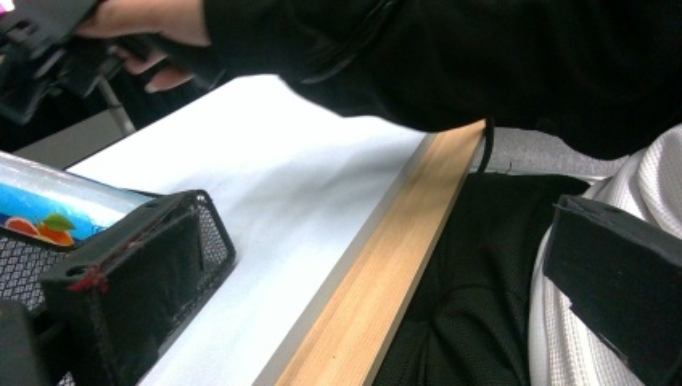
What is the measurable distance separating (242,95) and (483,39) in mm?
539

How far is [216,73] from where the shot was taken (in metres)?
0.270

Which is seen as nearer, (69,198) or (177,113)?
(69,198)

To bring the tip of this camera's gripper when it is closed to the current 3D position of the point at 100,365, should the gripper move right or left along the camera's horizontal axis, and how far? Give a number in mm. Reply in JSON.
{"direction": "left", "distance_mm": 50}

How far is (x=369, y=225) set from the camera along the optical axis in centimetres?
30.9

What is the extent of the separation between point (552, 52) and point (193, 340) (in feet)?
0.992

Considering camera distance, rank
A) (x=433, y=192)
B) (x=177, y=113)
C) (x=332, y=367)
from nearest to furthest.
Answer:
(x=332, y=367) → (x=433, y=192) → (x=177, y=113)

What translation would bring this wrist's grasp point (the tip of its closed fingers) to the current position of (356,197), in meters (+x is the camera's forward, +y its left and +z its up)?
(0.224, -0.005, 0.004)

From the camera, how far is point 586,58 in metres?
0.222

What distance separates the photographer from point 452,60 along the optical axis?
22.9 centimetres

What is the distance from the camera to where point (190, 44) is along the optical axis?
0.251m

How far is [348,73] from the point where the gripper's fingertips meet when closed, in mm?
160

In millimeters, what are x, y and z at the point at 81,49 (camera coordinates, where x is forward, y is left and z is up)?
(269, 202, 112)

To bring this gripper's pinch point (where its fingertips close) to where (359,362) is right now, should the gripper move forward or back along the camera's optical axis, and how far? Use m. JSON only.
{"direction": "forward", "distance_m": 0.109}

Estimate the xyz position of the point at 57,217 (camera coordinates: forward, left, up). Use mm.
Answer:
(254, 208, -18)

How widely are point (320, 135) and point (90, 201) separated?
10.68 inches

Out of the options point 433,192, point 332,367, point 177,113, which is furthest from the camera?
point 177,113

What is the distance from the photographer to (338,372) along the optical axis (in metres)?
0.220

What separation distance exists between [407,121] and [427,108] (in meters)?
0.019

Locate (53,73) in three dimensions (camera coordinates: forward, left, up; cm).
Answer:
(23.1, 19.2, 8.0)

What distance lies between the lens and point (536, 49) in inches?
8.82

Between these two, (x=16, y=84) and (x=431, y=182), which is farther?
(x=431, y=182)

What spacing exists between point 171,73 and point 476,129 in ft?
1.137

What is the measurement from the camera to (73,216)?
0.254 meters

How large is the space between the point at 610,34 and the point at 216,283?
315 mm

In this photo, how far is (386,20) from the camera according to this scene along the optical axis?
0.731ft
